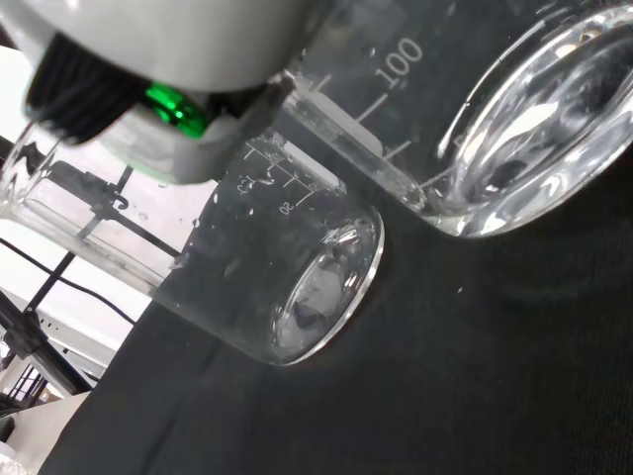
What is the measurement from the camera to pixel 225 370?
0.238 metres

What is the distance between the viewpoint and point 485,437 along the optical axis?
0.347 feet

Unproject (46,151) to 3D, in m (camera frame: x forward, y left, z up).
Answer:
(0.154, 0.069, 0.022)

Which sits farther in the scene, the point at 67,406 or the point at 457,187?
the point at 67,406

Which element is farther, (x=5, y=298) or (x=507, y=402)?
(x=5, y=298)

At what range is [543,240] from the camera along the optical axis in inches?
4.85

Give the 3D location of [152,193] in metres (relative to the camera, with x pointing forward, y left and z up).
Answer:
(0.172, 0.047, 0.013)

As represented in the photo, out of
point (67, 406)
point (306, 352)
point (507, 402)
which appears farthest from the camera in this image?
point (67, 406)

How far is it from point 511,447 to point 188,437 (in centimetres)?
15.8

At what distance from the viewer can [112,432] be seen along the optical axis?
1.069ft

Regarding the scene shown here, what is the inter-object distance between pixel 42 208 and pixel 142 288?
0.120 feet

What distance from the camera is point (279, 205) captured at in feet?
0.634

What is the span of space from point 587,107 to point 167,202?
0.370ft

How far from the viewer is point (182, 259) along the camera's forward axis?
18.3cm

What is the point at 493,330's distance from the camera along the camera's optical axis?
0.120m

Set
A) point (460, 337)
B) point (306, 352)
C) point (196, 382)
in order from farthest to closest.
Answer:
point (196, 382), point (306, 352), point (460, 337)

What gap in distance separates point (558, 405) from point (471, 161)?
0.050 m

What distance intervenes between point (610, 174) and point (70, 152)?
0.126 m

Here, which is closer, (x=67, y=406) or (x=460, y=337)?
(x=460, y=337)

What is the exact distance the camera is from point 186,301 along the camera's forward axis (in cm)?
18.5

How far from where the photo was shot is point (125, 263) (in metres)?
0.175

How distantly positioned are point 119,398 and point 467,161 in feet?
0.995

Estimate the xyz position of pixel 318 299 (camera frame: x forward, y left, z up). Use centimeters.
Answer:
(19.4, 0.0, -2.0)
